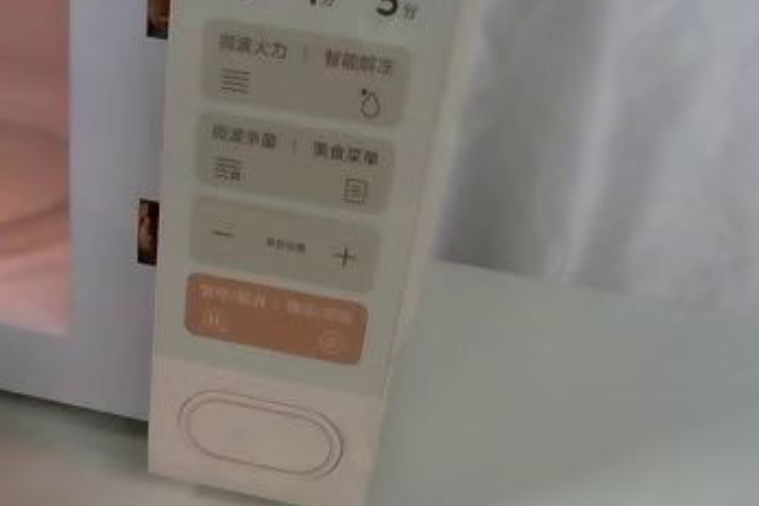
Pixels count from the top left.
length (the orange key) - 2.3 inches
